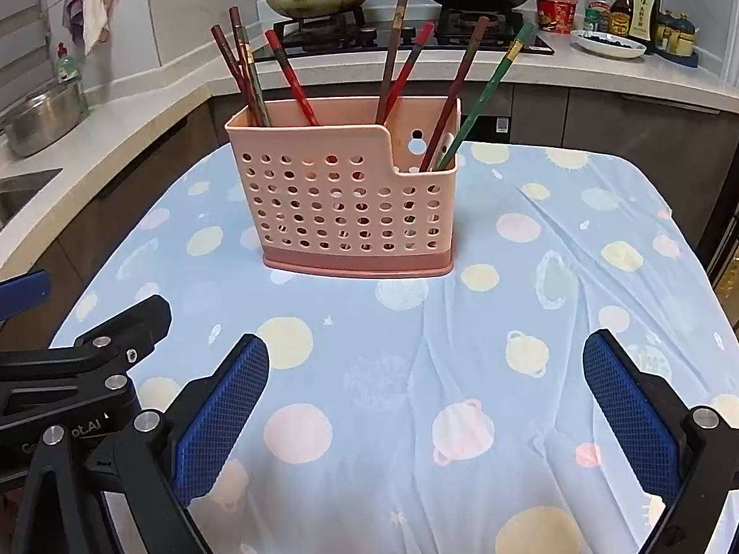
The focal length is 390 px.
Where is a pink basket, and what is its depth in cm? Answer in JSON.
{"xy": [335, 199], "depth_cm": 30.2}
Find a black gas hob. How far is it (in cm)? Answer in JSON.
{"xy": [342, 31], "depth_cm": 95.4}
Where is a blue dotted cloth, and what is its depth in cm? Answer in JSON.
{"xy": [426, 461], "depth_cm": 21.9}
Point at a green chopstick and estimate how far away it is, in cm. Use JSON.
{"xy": [527, 31], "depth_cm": 27.9}
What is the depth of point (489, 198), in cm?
44.1
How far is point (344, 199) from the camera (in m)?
0.30
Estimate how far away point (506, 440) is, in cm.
22.8
